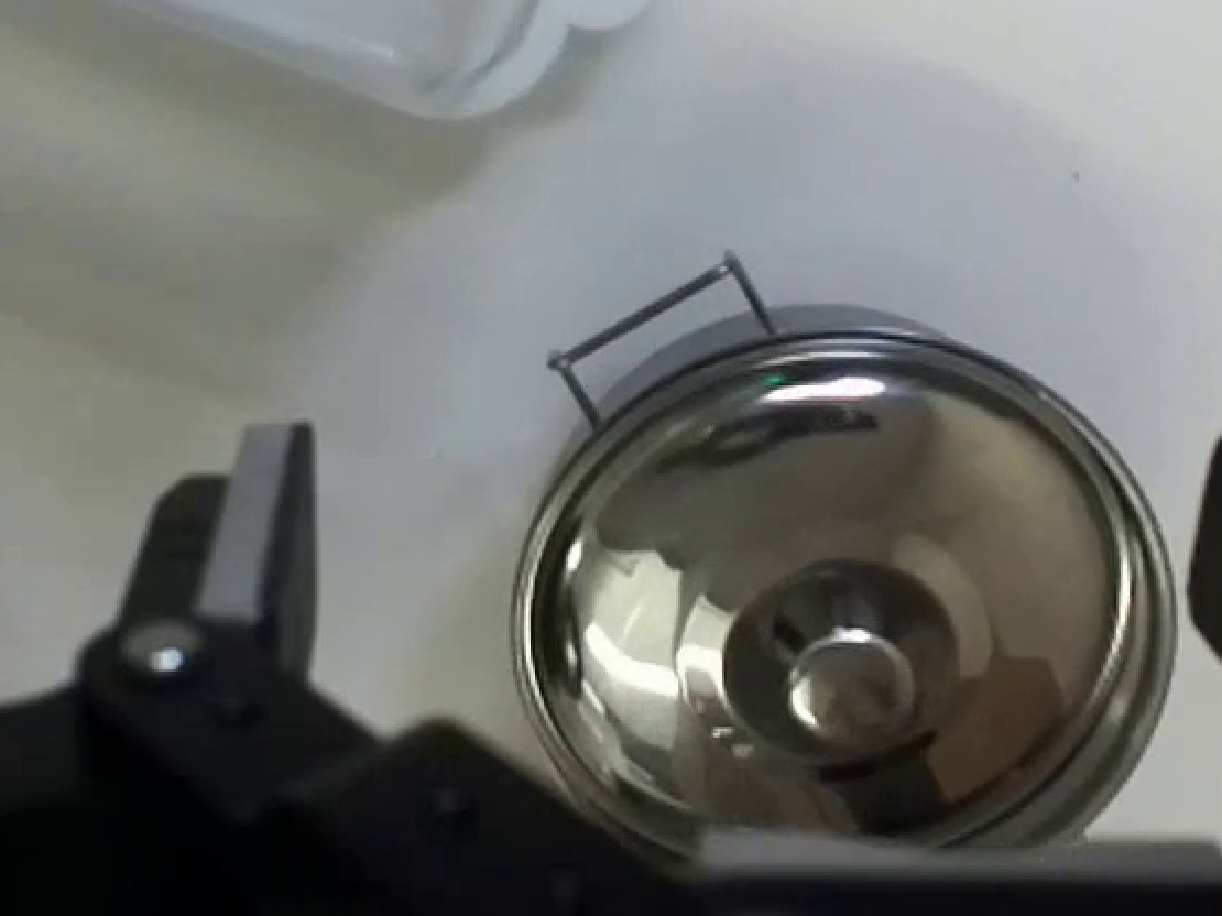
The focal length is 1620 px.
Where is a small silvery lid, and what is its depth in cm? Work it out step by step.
Pixel: (842, 600)
Endpoints: (526, 557), (1162, 548)
Span in the image = sqrt((1162 - 526)**2 + (557 - 548)**2) = 636 px
Real span ~ 9.7 cm
Depth = focal length * real span / span in the image = 1620 * 9.7 / 636 = 24.7 cm
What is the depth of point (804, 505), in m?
0.252
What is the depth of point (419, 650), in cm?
30.0
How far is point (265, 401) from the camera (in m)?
0.290
